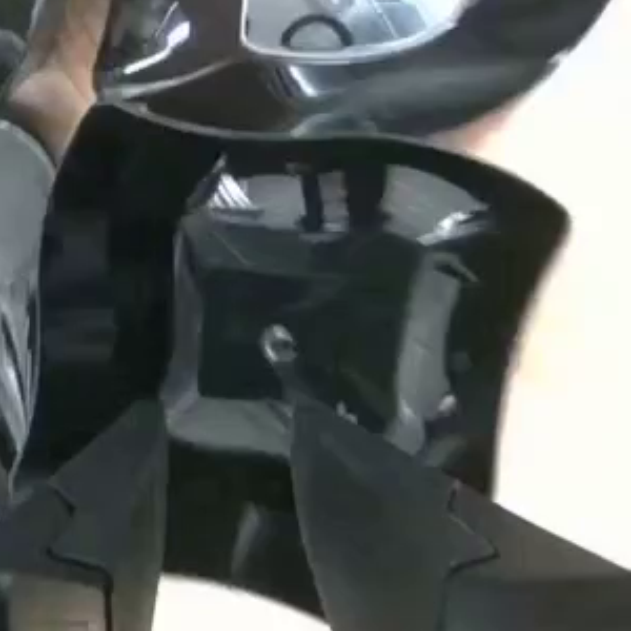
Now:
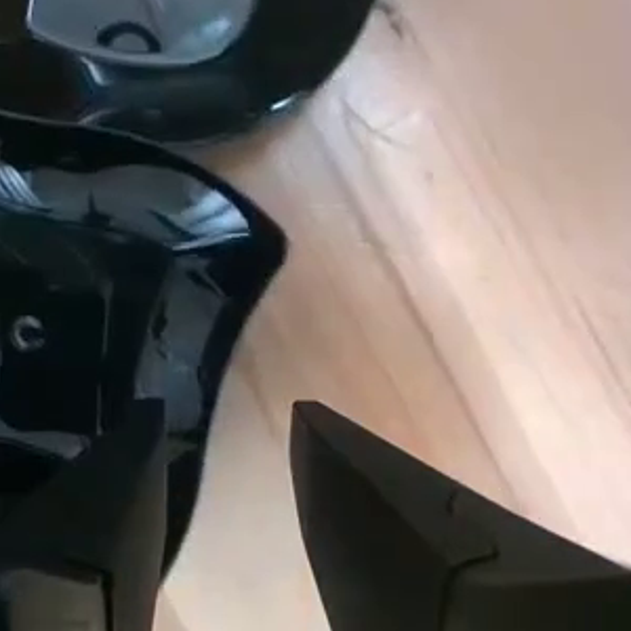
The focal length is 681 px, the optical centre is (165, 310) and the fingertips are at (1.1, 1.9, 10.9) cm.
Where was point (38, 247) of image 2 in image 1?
[278, 257]
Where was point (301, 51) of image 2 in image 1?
[551, 14]
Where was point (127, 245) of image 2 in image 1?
[370, 243]
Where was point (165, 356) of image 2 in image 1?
[429, 348]
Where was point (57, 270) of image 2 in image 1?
[299, 277]
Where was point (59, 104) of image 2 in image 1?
[279, 115]
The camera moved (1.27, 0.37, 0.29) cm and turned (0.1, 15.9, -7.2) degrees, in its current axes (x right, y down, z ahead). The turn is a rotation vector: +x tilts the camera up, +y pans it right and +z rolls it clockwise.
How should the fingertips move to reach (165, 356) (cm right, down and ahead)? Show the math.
Same point in image 1: (429, 348)
Lens distortion: small
Corrected for the turn = (429, 348) rotated by (-0.1, -15.9, 7.2) degrees = (222, 366)
Disparity in x = 222 - 165 = 57 px
Pixels from centre = 222 - 165 = 57 px
Depth = (focal length × move right - pixels from centre × move ahead) / disparity = (681 × 1.27 - 57 × 0.29) / 57 = (864.87 - 16.53) / 57 = 848.34 / 57 = 14.9 cm
Right of the camera = (x - centre x) × depth / focal length = (165 - 165) × 14.9 / 681 = 0.0 cm
Down from the camera = (y - centre y) × depth / focal length = (356 - 310) × 14.9 / 681 = 1.0 cm
Offset = (right, down, depth) - fingertips = (0.0, 1.0, 14.9) - (1.1, 1.9, 10.9) = (-1.1, -0.9, 4.0) cm
If I closed now, would that point be between the fingertips? no
